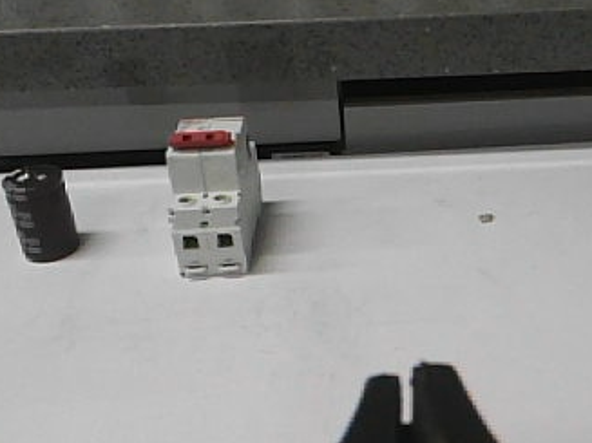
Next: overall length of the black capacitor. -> approximately 0.051 m
